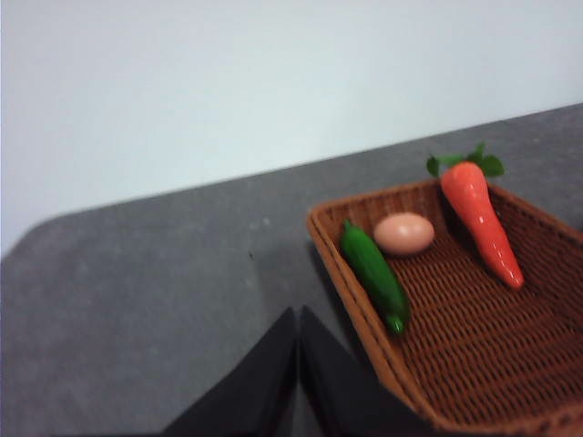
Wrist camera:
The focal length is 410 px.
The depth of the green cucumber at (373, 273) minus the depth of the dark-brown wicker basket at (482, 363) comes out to 66 mm.
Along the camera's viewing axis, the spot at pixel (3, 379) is 373 mm out.
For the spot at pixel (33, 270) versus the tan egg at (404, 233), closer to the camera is the tan egg at (404, 233).
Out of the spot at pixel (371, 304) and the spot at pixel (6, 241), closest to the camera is the spot at pixel (371, 304).
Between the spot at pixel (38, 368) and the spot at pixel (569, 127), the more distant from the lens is the spot at pixel (569, 127).
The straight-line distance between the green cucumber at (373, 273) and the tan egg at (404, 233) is 66 mm.
